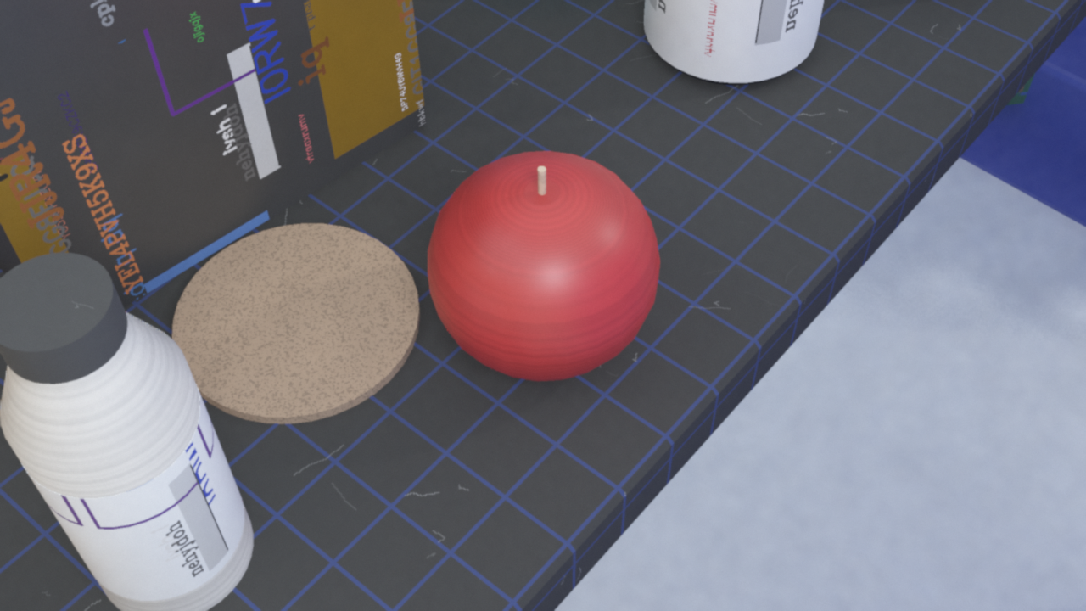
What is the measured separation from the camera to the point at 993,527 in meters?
1.387

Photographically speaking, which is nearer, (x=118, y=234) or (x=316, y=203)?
(x=118, y=234)

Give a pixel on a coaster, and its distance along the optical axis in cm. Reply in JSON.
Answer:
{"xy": [297, 322], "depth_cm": 44.8}

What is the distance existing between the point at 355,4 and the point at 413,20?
32 mm

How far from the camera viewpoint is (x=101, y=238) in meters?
0.430

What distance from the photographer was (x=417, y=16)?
1.832 ft

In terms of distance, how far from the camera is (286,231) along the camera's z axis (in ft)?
1.559

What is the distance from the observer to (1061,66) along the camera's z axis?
154.1 centimetres

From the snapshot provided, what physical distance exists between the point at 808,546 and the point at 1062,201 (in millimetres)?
641

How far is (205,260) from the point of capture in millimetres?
472

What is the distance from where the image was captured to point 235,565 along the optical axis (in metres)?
0.384

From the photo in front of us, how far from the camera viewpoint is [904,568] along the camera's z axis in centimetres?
135.8

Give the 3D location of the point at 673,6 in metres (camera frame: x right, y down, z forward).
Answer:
(0.052, -0.120, 0.507)

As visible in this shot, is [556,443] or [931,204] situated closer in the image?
[556,443]

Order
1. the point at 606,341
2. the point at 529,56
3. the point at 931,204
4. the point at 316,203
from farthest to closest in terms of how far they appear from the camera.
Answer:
the point at 931,204, the point at 529,56, the point at 316,203, the point at 606,341

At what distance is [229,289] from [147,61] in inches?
3.66

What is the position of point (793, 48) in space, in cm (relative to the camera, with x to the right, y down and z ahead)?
(10.3, -10.5, 51.7)
